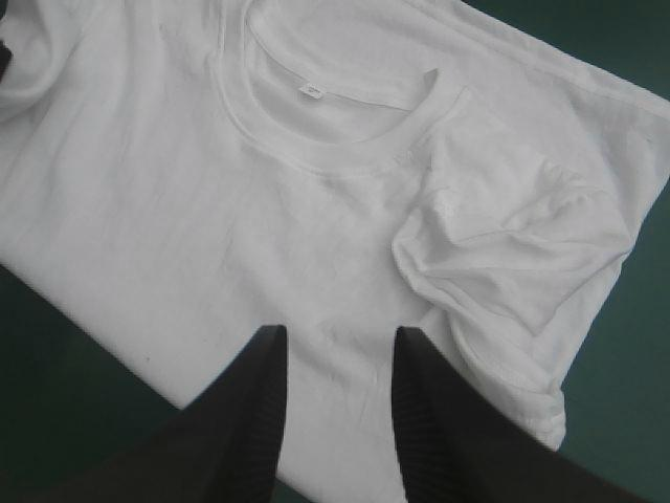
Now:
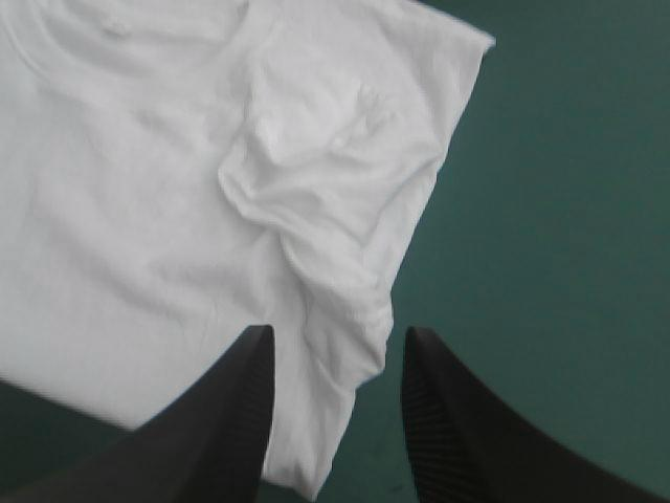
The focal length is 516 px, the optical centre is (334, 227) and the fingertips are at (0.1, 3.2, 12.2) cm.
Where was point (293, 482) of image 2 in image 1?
out of view
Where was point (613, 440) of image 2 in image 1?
out of view
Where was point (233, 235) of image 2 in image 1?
[401, 306]
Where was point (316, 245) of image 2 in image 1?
[488, 333]
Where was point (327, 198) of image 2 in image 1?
[503, 285]
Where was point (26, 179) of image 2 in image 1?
[224, 230]
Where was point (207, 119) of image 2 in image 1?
[385, 186]
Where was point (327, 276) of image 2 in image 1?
[497, 369]
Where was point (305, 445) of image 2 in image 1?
out of view
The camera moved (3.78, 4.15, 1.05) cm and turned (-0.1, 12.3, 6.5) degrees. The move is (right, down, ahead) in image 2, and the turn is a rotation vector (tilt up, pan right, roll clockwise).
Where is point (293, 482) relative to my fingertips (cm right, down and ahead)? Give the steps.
Match in image 1: out of view, so can't triangulate
Estimated depth ≈ 26.9 cm
Right of the camera = (x - centre x) · depth / focal length = (293 - 334) · 26.9 / 516 = -2.1 cm
Down from the camera = (y - centre y) · depth / focal length = (482 - 227) · 26.9 / 516 = 13.3 cm
Offset = (right, down, depth) - fingertips = (-2.1, 13.3, 26.9) - (0.1, 3.2, 12.2) = (-2.2, 10.1, 14.7) cm
Would the fingertips close on that exact spot? no
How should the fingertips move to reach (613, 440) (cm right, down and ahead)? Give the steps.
Match in image 1: out of view, so can't triangulate
Estimated depth ≈ 29.7 cm
Right of the camera ≈ 15.9 cm
Down from the camera ≈ 12.2 cm
Offset = (right, down, depth) - fingertips = (15.9, 12.2, 29.7) - (0.1, 3.2, 12.2) = (15.8, 9.0, 17.5) cm
Would the fingertips close on that exact spot? no
